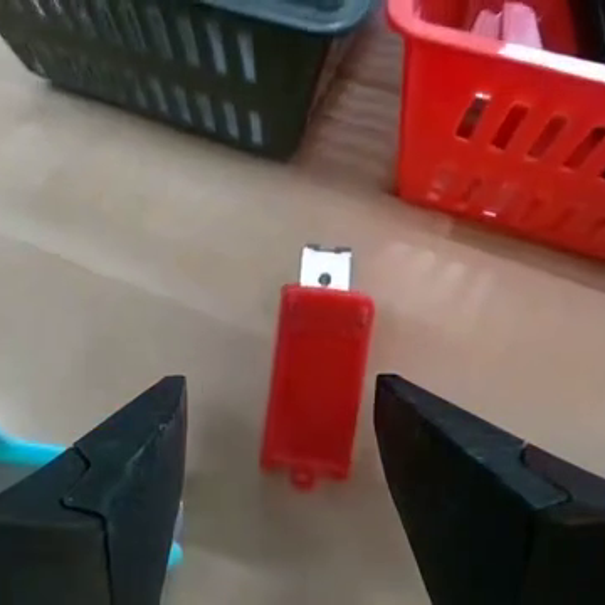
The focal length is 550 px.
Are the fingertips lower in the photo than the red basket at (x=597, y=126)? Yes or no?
Yes
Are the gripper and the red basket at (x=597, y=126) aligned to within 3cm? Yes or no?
No
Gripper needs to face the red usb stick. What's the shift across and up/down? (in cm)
0.4cm to the right, then 0.8cm up
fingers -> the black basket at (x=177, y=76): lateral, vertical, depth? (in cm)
2.5cm to the left, then 6.1cm up, then 4.6cm forward
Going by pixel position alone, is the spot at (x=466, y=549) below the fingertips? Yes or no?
Yes
